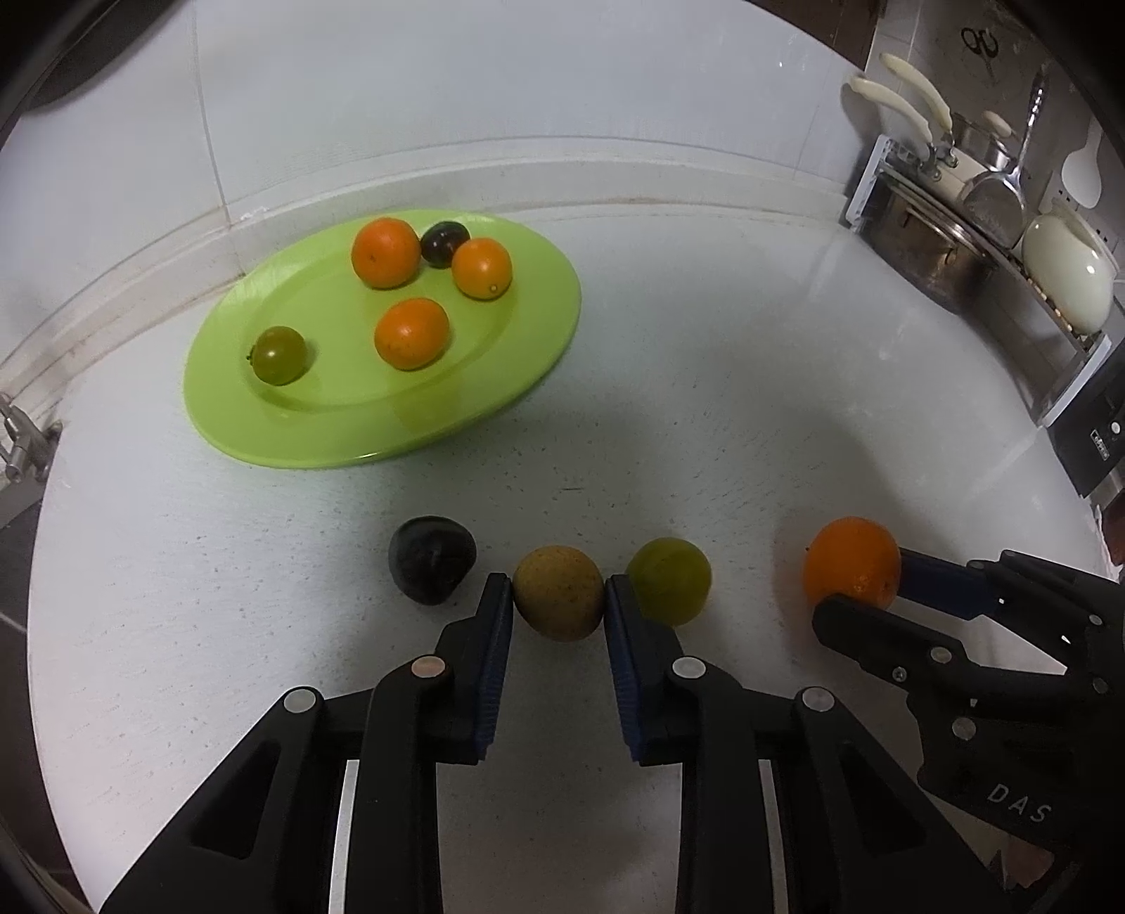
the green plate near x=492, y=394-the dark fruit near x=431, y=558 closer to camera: The dark fruit.
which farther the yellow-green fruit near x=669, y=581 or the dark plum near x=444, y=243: The dark plum.
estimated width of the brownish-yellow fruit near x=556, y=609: 2.4 cm.
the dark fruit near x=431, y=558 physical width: 2.5 cm.
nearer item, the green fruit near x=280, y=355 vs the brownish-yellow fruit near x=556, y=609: The brownish-yellow fruit.
